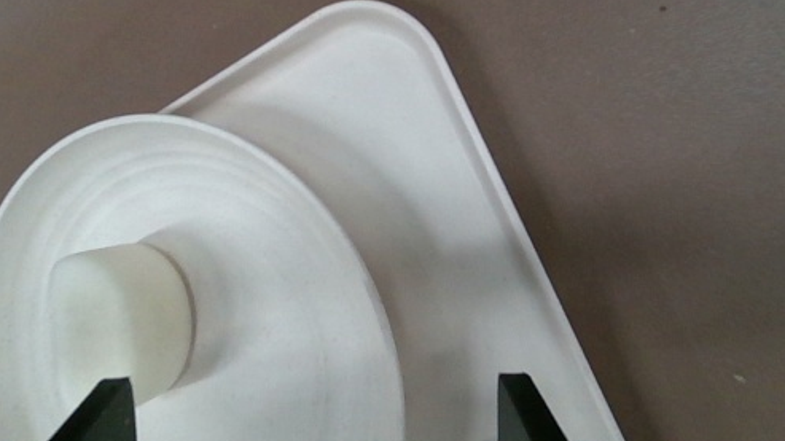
Gripper needs to face the tray near (481, 177). What's the shift across and up/down?
(A) right by 52 mm, then down by 49 mm
(B) left by 52 mm, then up by 49 mm
(C) right by 52 mm, then up by 49 mm
(D) left by 52 mm, then down by 49 mm
C
What's the range from the camera to the tray near (481, 177)?
(A) 204 mm
(B) 127 mm
A
Should you shift left or right to be lined up with the bun near (126, 317)?
(A) left
(B) right
A
Is the plate near (292, 304) left or right of the gripper, and by how much? In millimeters, please. No need to be exact.
left by 13 mm
Forward gap along the approach axis between gripper tips and the plate near (292, 304)?
(A) 67 mm
(B) 108 mm
(C) 283 mm
(D) 175 mm
A
What is the forward (approach-axis) distance from the jaw tips to the bun near (126, 317)?
(A) 13 mm
(B) 50 mm
(C) 26 mm
B
